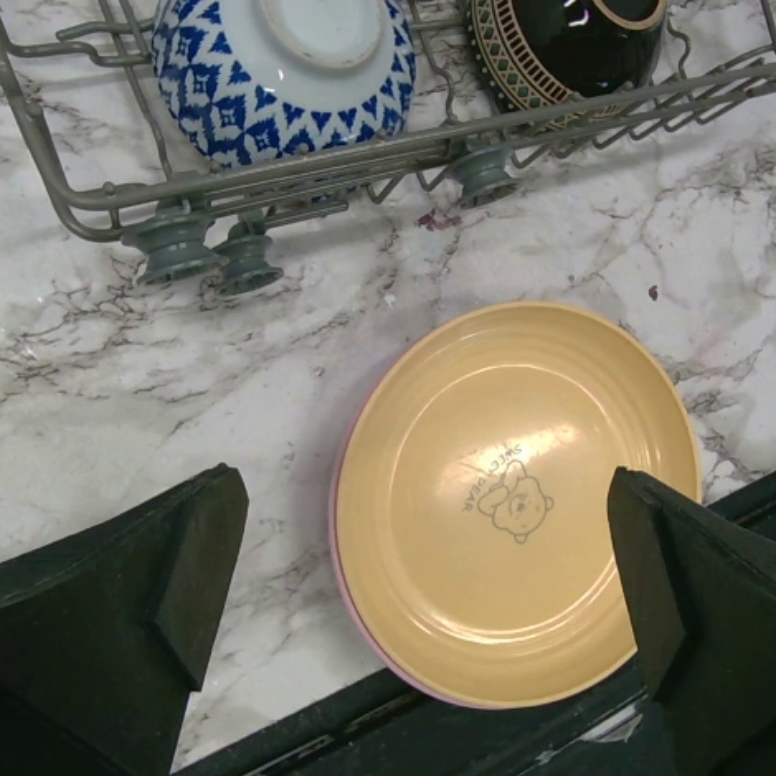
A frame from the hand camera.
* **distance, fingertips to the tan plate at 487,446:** 0.186 metres
